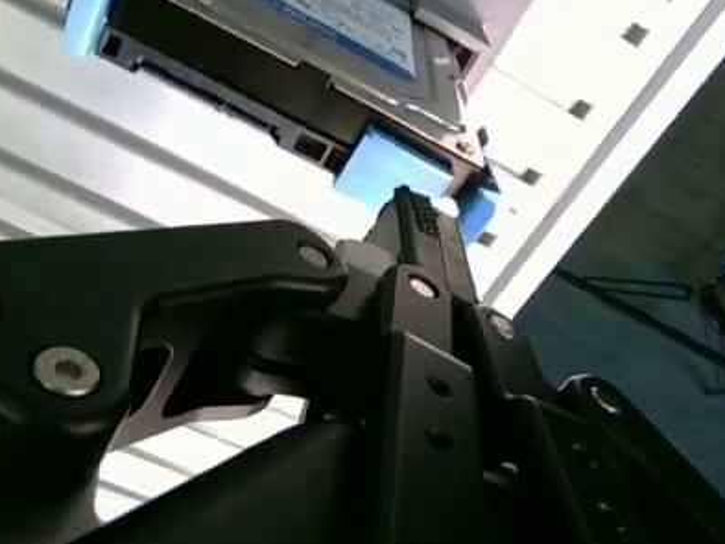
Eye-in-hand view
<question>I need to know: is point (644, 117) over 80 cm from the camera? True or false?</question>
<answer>false</answer>
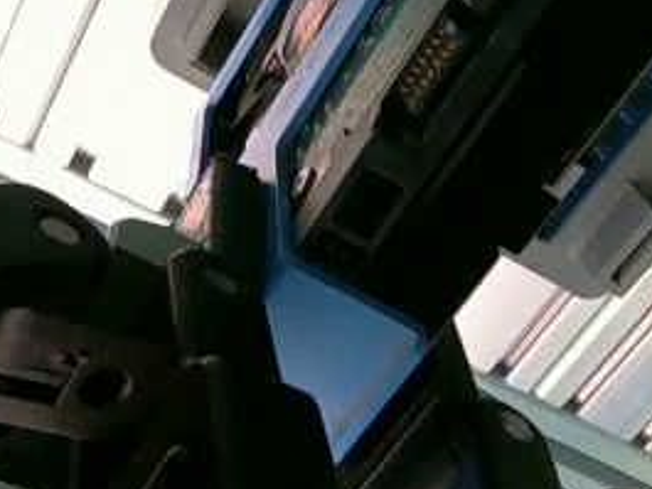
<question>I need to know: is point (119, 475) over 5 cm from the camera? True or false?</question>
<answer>true</answer>
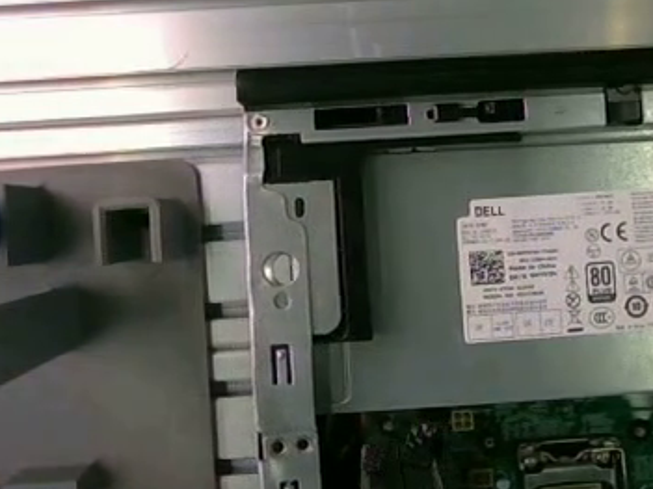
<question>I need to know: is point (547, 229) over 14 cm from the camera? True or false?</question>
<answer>true</answer>
